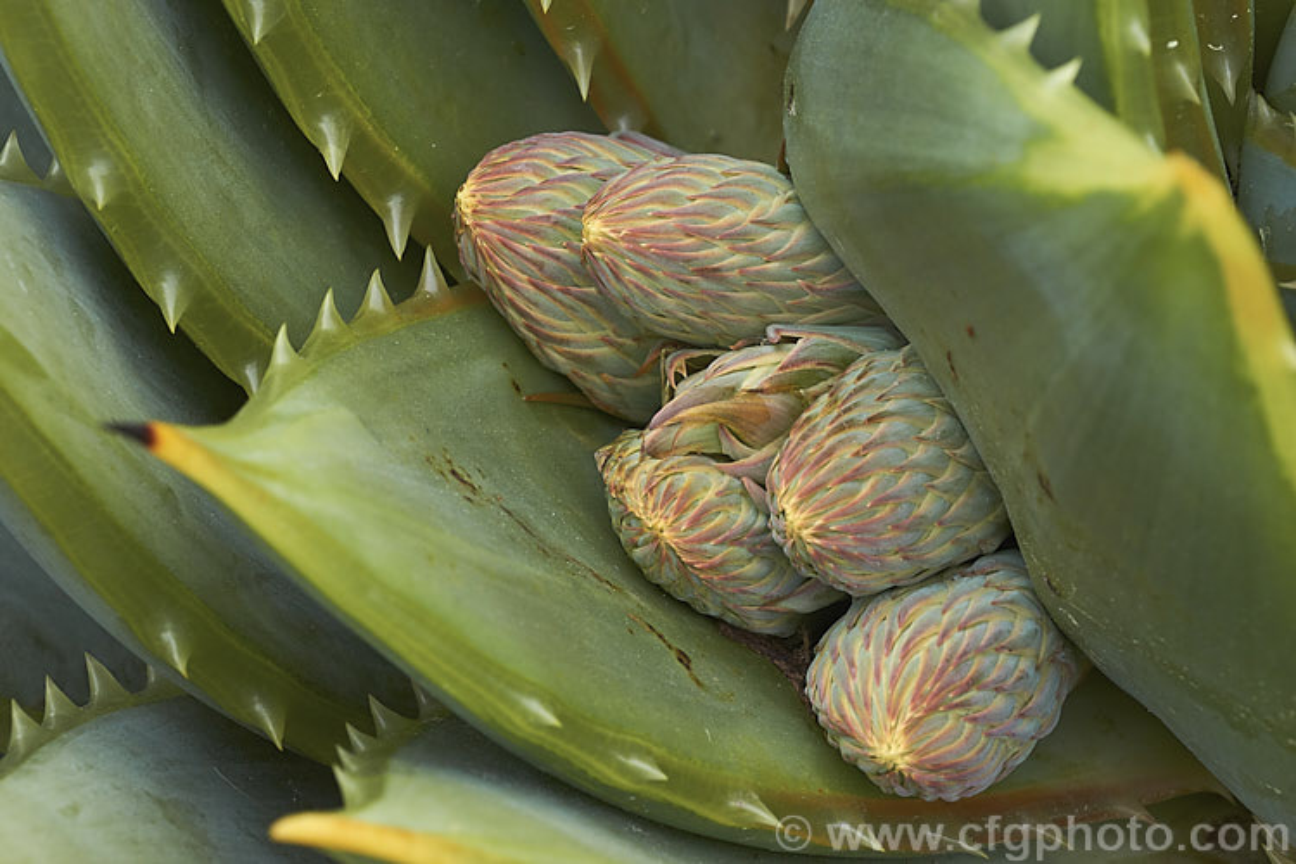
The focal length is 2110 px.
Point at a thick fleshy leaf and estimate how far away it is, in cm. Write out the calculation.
Pixel: (565, 595)
Opposite edges: (151, 431), (1110, 811)
Size in pixels = √((1110 − 151)² + (811 − 431)²) = 1032 px
Real size ≈ 23.0 cm
Depth = focal length × real size ÷ size in pixels = 2110 × 23.0 ÷ 1032 = 47.0 cm
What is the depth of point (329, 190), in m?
0.570
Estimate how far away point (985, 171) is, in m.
0.392
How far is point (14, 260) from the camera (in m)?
0.519
